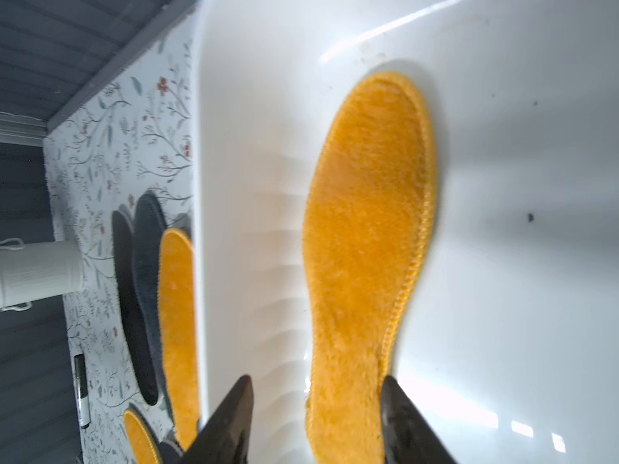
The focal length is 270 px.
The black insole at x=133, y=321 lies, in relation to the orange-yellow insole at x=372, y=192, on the left side of it in the image.
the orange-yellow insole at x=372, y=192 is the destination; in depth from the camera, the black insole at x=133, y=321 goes closer
